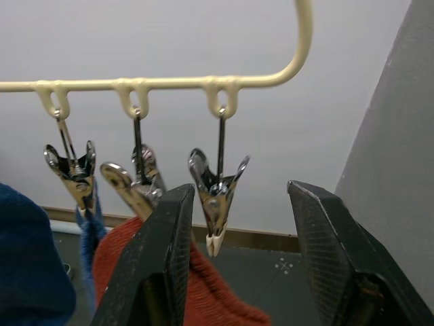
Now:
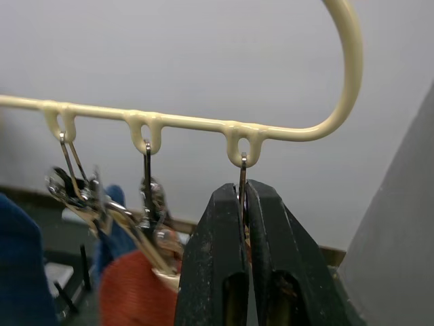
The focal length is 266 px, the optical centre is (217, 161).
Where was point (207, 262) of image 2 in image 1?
on the gripper
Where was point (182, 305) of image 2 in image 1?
on the gripper
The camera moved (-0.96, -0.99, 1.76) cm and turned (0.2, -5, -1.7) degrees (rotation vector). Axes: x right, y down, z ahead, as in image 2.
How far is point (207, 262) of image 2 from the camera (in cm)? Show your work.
In image 1: it moves with the camera, so can't triangulate
Depth by eye ~ 6.3 cm
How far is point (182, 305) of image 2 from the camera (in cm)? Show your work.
In image 1: it moves with the camera, so can't triangulate
Depth by eye ~ 5.7 cm
